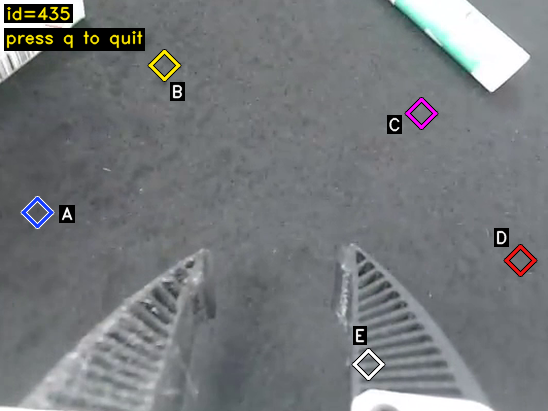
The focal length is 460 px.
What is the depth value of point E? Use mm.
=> About 92mm from the camera.
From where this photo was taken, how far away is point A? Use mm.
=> 144mm.
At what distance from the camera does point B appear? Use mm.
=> About 177mm.
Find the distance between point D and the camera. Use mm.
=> About 178mm from the camera.
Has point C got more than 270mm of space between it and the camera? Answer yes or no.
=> no
